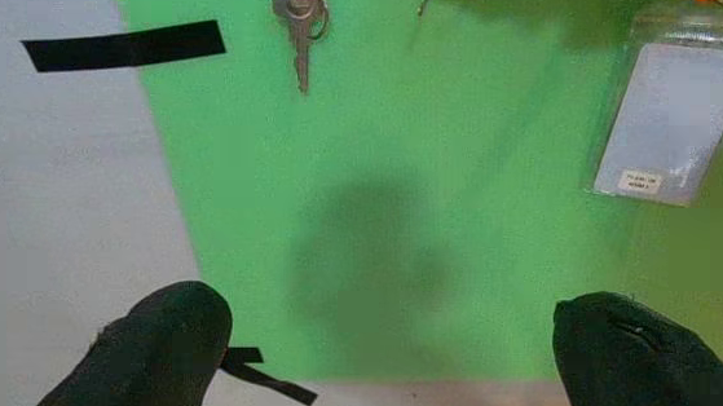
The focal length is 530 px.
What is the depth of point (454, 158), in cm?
29.4
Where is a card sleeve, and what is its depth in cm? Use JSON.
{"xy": [671, 117], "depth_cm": 26.2}
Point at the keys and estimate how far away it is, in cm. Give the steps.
Location: (300, 14)
Edges: (287, 30), (328, 16)
Size in pixels = √((328 - 287)² + (30 - 16)²) = 43 px
True size ≈ 2.1 cm
Depth = focal length · true size / size in pixels = 530 · 2.1 / 43 = 25.9 cm
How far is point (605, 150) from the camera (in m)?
0.280
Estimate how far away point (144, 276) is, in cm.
35.8
